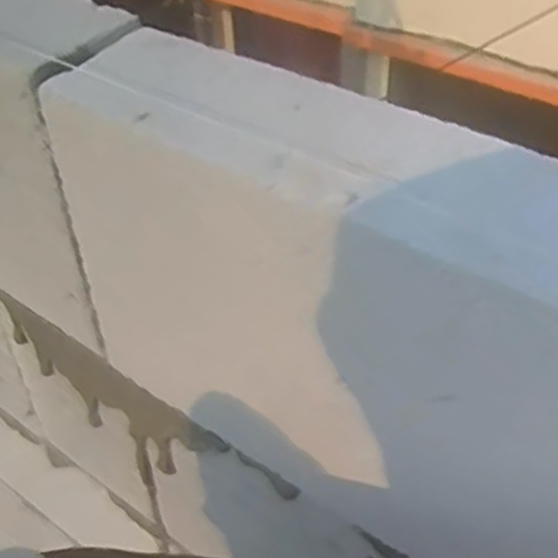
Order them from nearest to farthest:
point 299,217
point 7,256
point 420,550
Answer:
point 299,217, point 420,550, point 7,256

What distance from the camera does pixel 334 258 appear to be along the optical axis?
308 millimetres

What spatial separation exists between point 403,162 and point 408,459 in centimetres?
13.2

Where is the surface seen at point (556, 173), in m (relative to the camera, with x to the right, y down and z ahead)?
(0.103, -0.039, 0.306)

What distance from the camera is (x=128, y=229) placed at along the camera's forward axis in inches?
15.58

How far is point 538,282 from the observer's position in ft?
0.85

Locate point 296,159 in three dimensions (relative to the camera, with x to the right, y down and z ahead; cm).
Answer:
(0.7, -4.7, 32.2)

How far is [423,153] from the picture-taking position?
1.041 ft

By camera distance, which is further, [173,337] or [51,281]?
[51,281]

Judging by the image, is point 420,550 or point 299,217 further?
point 420,550

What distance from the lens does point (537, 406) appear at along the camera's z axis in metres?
0.28

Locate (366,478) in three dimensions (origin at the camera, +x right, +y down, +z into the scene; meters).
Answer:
(0.041, 0.094, 0.381)

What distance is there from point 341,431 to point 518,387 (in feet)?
0.36

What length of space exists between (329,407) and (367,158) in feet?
0.39

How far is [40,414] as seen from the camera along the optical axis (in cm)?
67.0

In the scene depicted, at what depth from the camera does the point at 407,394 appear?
0.33 meters

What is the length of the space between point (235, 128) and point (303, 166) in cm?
3.5

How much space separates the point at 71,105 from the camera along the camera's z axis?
0.36 meters

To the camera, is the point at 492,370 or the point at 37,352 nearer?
the point at 492,370

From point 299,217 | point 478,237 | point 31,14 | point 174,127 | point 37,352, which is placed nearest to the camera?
point 478,237

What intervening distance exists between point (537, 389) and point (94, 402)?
360 mm

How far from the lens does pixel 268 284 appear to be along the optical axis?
34.3 cm

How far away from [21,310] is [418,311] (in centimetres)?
35.7
